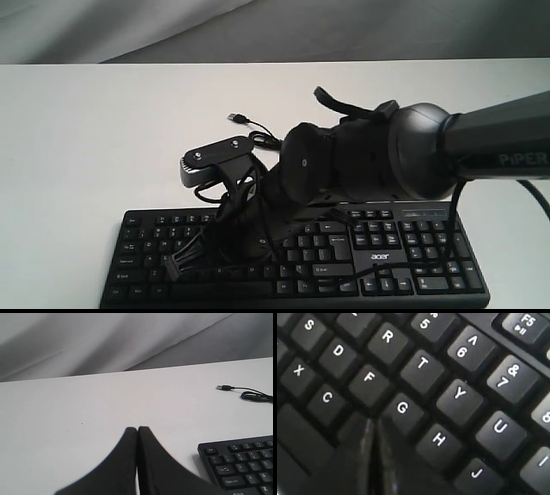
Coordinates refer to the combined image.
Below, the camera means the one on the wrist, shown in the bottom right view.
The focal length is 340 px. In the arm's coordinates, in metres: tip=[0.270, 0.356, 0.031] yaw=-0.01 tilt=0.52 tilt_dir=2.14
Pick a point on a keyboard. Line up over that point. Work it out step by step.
Keyboard: at (388, 337)
Going straight down, the gripper lands at: (390, 448)
Gap right in the image ≈ -0.001 m
Gap up in the image ≈ 0.048 m
Image right, in the arm's axes = (cos(yaw), sin(yaw)) = (cos(-0.01), sin(-0.01)) = (1.000, -0.010)
Image up, in the arm's axes = (-sin(yaw), cos(yaw)) = (0.010, 1.000)
Move = gap right · image right + gap up · image up = -0.001 · (1.000, -0.010) + 0.048 · (0.010, 1.000) = (-0.001, 0.048) m
Target = tip + move = (0.270, 0.356) + (-0.001, 0.048) = (0.269, 0.404) m
Length of the move = √((-0.001)² + 0.048²) = 0.048 m
Lined up already (within 0.02 m)? 0.048 ≥ 0.02, so no
